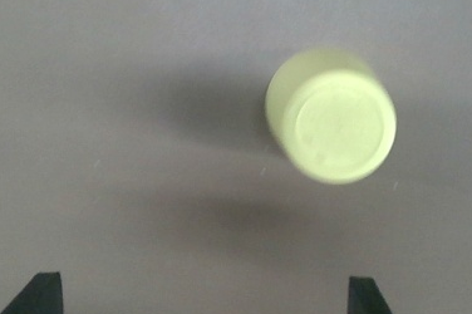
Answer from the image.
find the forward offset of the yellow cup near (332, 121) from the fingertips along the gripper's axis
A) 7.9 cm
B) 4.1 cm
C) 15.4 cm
A)
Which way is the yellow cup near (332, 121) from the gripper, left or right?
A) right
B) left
A)
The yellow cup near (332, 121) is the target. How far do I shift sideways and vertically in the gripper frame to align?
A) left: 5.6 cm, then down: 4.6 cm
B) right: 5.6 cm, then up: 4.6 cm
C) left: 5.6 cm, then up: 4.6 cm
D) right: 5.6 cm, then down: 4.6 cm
B)
